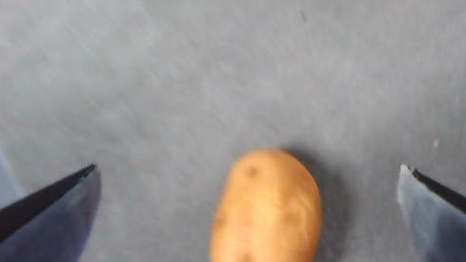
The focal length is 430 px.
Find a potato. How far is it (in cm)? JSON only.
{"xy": [267, 227], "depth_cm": 22.3}
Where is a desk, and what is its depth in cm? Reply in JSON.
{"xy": [231, 17], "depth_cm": 33.0}
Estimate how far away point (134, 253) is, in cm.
29.5
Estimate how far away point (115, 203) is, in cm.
30.9
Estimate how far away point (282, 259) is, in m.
0.221
